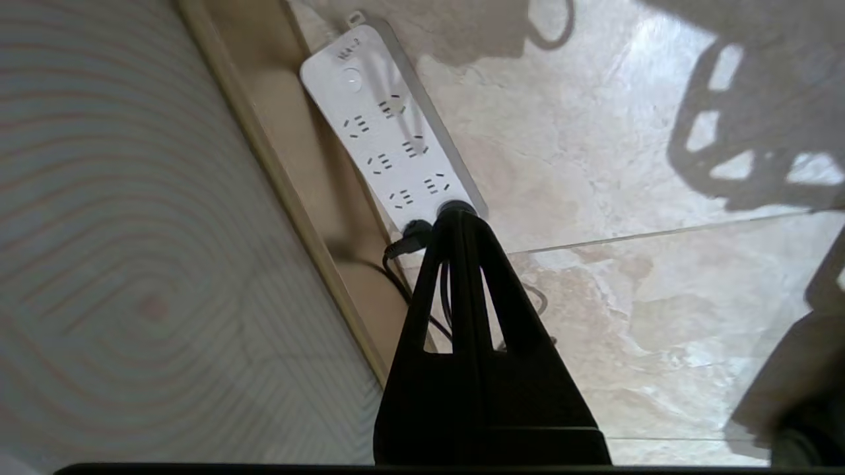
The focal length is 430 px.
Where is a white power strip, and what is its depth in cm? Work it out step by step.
Position in the image: (389, 145)
Endpoints: (349, 155), (434, 107)
Span in pixels = √((434 - 349)² + (155 - 107)²) = 98 px
Actual span ≈ 10.0 cm
Depth = focal length · actual span / span in pixels = 430 · 10.0 / 98 = 43.9 cm
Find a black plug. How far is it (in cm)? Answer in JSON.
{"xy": [409, 235], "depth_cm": 47.2}
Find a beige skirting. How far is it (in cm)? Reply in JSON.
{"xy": [290, 165], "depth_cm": 39.5}
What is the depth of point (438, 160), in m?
0.423
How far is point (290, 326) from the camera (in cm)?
37.1
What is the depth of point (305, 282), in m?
0.399
